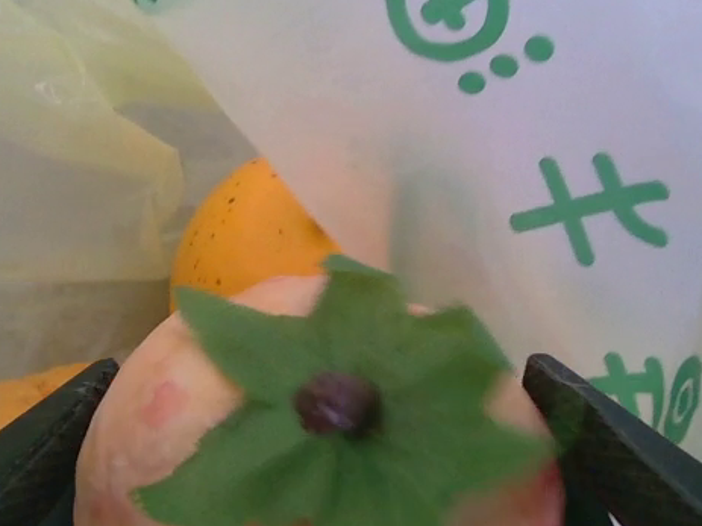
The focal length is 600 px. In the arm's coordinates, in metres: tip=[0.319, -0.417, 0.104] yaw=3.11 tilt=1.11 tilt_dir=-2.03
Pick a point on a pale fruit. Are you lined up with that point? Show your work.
Pale fruit: pixel (332, 425)
Spot straight below the gripper: (323, 389)
Error right in the image ~ -0.014 m
Error up in the image ~ -0.007 m
Image right, in the arm's axes = (cos(yaw), sin(yaw)) = (cos(3.11), sin(3.11)) = (-1.000, 0.032)
Image up, in the arm's axes = (-sin(yaw), cos(yaw)) = (-0.032, -1.000)
Move = error right * image right + error up * image up = -0.014 * (-1.000, 0.032) + (-0.007) * (-0.032, -1.000) = (0.014, 0.007) m
New position = tip + move = (0.319, -0.417) + (0.014, 0.007) = (0.333, -0.410) m
Distance to move = sqrt(0.014**2 + 0.007**2) = 0.016 m
Lined up (within 0.02 m)? 0.016 < 0.02, so yes
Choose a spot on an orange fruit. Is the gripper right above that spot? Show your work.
Orange fruit: pixel (241, 243)
Spot straight below the gripper: (323, 389)
Error right in the image ~ 0.007 m, after correcting for the viewing angle (in raw pixels, the point is left of the landing spot)
Error up in the image ~ 0.038 m
Image right, in the arm's axes = (cos(yaw), sin(yaw)) = (cos(3.11), sin(3.11)) = (-1.000, 0.032)
Image up, in the arm's axes = (-sin(yaw), cos(yaw)) = (-0.032, -1.000)
Move = error right * image right + error up * image up = 0.007 * (-1.000, 0.032) + 0.038 * (-0.032, -1.000) = (-0.008, -0.038) m
New position = tip + move = (0.319, -0.417) + (-0.008, -0.038) = (0.311, -0.455) m
Distance to move = sqrt((-0.008)**2 + (-0.038)**2) = 0.039 m
Lined up (within 0.02 m)? 0.039 >= 0.02, so no
